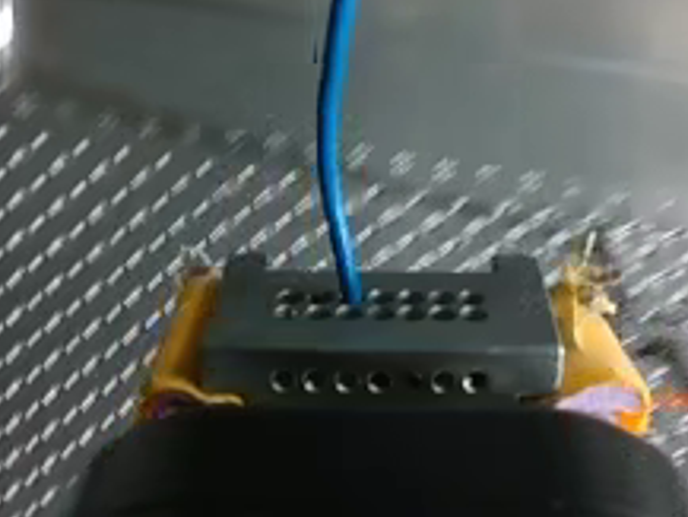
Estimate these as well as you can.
Straight-line distance, the grey connector located at (375, 331) to the point at (226, 55): 343 mm.
In this image, the depth of the point at (49, 493) is roughly 517 mm.
The camera depth at the grey connector located at (375, 331) is 110 mm.
The camera is separated from the point at (397, 106) by 430 mm.
The point at (226, 55) appears at a camera distance of 433 mm.
